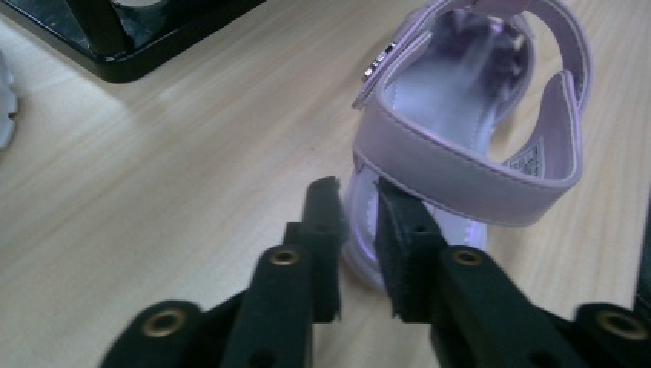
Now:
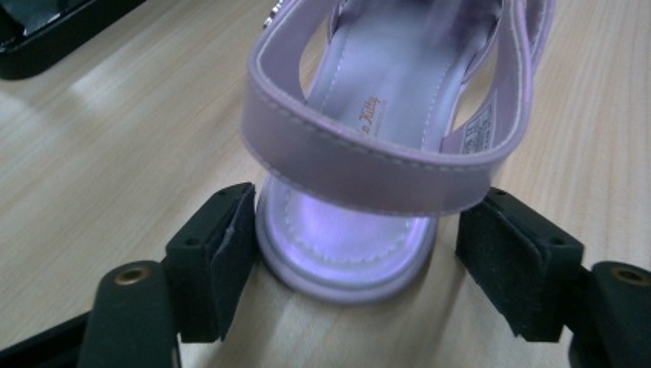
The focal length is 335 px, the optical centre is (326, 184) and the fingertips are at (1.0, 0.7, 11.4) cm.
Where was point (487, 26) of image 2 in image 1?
[509, 81]
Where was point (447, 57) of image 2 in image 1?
[479, 104]
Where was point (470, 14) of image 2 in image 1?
[496, 70]
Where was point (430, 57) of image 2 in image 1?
[465, 103]
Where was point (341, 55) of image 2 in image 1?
[394, 98]
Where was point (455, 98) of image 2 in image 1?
[488, 139]
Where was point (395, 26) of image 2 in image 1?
[434, 75]
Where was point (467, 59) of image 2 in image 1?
[496, 107]
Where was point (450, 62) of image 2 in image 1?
[482, 108]
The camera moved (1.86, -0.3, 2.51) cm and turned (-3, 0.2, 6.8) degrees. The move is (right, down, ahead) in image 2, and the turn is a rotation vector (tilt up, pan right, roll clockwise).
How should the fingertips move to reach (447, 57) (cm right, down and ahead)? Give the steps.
Match in image 1: (479, 104)
Lens distortion: small
Corrected for the turn = (479, 104) rotated by (3, -0.2, -6.8) degrees = (468, 68)
Disparity in x = 468 - 447 = 21 px
Pixels from centre = 468 - 326 = 142 px
Depth = (focal length * move right - pixels from centre * move ahead) / disparity = (335 * 1.86 - 142 * 2.51) / 21 = (623.1 - 356.42) / 21 = 266.68 / 21 = 12.7 cm
Right of the camera = (x - centre x) * depth / focal length = (447 - 326) * 12.7 / 335 = 4.6 cm
Down from the camera = (y - centre y) * depth / focal length = (57 - 184) * 12.7 / 335 = -4.8 cm
Offset = (right, down, depth) - fingertips = (4.6, -4.8, 12.7) - (1.0, 0.7, 11.4) = (3.6, -5.5, 1.3) cm
Is that point where the fingertips would close? no
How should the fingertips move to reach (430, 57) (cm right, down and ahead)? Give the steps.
Match in image 1: (465, 103)
Lens distortion: small
Corrected for the turn = (465, 103) rotated by (3, -0.2, -6.8) degrees = (454, 68)
Disparity in x = 454 - 430 = 24 px
Pixels from centre = 454 - 326 = 128 px
Depth = (focal length * move right - pixels from centre * move ahead) / disparity = (335 * 1.86 - 128 * 2.51) / 24 = (623.1 - 321.28) / 24 = 301.82 / 24 = 12.6 cm
Right of the camera = (x - centre x) * depth / focal length = (430 - 326) * 12.6 / 335 = 3.9 cm
Down from the camera = (y - centre y) * depth / focal length = (57 - 184) * 12.6 / 335 = -4.8 cm
Offset = (right, down, depth) - fingertips = (3.9, -4.8, 12.6) - (1.0, 0.7, 11.4) = (2.9, -5.5, 1.2) cm
Is that point where the fingertips would close? no
